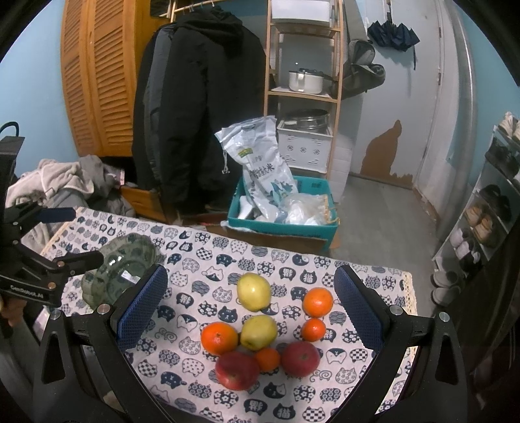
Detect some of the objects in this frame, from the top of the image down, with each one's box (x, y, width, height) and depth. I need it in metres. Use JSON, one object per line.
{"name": "black jacket", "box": [159, 7, 107, 204], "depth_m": 0.569}
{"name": "white cooking pot", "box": [289, 68, 35, 26], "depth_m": 0.647}
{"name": "white plastic rice bag", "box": [215, 116, 82, 106], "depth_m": 0.641}
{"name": "white plastic basket", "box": [278, 120, 55, 53], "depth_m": 0.755}
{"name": "teal plastic crate", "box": [228, 176, 110, 74], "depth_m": 0.786}
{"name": "green glass bowl", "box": [81, 233, 76, 77], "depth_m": 0.481}
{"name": "orange fruit", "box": [303, 288, 30, 30], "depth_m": 0.347}
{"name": "orange fruit", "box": [300, 318, 26, 24], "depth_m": 0.314}
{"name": "orange fruit", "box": [201, 322, 38, 33], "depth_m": 0.288}
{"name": "red apple", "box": [281, 341, 39, 37], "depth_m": 0.257}
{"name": "orange fruit", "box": [254, 348, 26, 24], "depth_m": 0.272}
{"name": "red apple", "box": [215, 351, 45, 40], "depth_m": 0.235}

